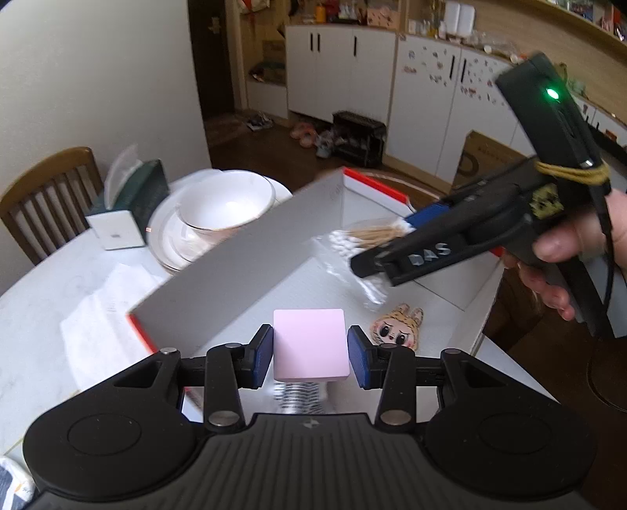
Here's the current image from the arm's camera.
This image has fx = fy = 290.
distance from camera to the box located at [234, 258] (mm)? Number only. 270
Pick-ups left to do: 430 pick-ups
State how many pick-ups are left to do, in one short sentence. There are 430 pick-ups left to do.
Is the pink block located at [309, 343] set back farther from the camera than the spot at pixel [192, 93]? No.
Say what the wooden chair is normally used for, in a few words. sitting on
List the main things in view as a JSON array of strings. ["pink block", "cotton swabs in a plastic bag", "cartoon figure with ears", "open white box with red edges", "white bowl", "tissue box", "wooden chair", "black handheld gripper", "hand", "white cabinets"]
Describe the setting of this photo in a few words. a dining table in a home kitchen
